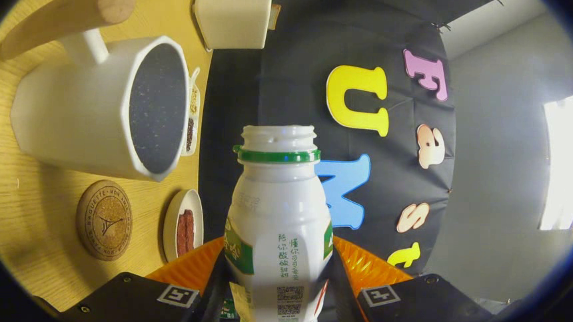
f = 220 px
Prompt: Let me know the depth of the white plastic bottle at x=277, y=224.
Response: 9.3 cm

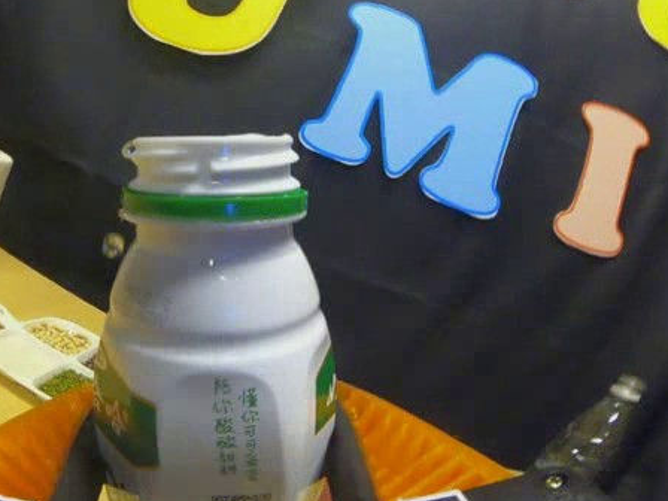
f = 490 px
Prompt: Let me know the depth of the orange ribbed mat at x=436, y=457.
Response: 10.6 cm

